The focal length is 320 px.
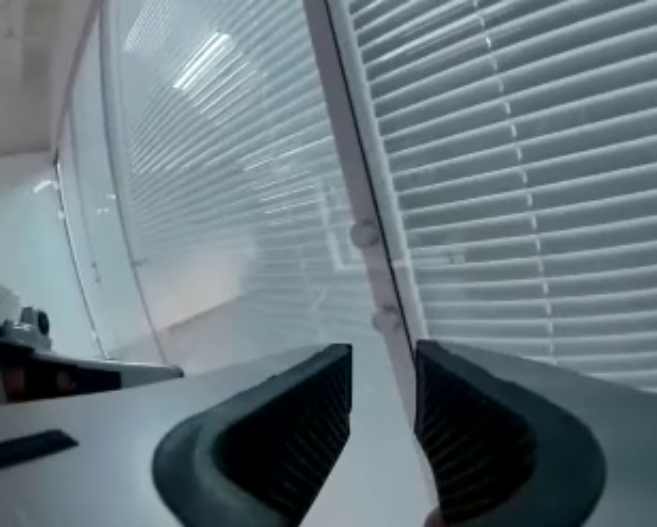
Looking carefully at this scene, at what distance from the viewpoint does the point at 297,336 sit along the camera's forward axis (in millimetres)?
568

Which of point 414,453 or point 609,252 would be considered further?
point 414,453

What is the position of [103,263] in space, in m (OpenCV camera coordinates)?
(-1.216, 0.050, 1.640)

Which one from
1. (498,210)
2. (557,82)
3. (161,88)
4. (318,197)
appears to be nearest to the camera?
(557,82)

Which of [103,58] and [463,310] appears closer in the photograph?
[463,310]

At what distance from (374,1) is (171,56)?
566 mm

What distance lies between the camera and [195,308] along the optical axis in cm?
84.4

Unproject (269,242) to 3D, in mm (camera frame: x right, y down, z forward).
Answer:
(-98, -34, 541)

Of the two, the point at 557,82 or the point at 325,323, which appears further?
the point at 325,323

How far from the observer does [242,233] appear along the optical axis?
0.59 metres

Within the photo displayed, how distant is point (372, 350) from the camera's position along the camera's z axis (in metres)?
0.46

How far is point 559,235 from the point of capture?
0.849ft

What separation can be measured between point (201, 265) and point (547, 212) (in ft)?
2.28

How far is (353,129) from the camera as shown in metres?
0.35

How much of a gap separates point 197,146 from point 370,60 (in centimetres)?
44.1

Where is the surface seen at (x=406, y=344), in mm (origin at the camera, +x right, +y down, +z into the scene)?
(97, 106, 411)

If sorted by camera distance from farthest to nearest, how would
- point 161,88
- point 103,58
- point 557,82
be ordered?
point 103,58 → point 161,88 → point 557,82

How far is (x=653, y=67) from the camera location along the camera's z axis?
15.0cm

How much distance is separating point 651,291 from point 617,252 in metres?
0.05

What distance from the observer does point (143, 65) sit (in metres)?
0.74

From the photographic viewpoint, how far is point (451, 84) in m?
0.28

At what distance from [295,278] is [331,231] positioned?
121 mm

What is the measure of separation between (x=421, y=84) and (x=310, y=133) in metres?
0.17
